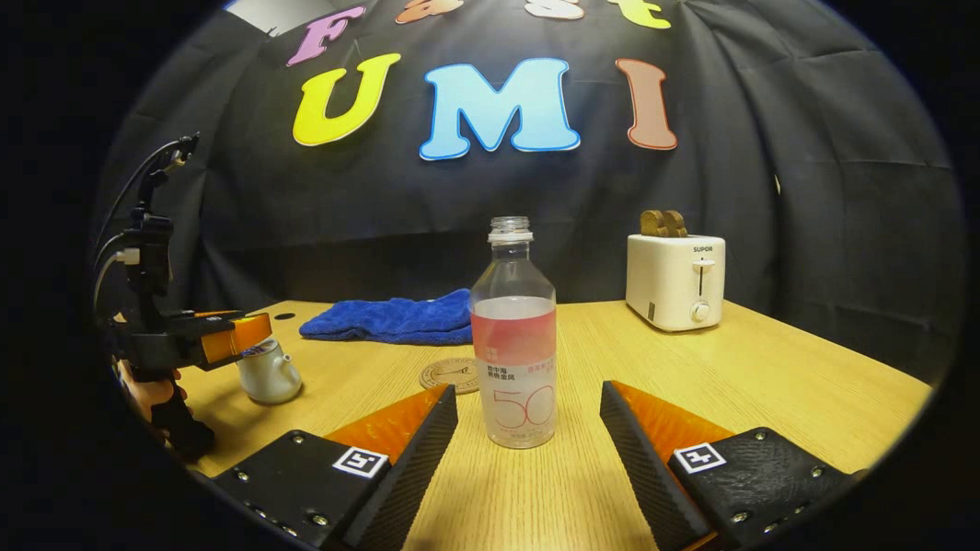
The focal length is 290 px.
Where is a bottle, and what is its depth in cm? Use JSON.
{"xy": [514, 343], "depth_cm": 16.0}
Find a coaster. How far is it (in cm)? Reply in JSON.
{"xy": [453, 374], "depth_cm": 30.4}
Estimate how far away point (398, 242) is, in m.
0.609
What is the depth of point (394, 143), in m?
0.573
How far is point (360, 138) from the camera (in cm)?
56.8
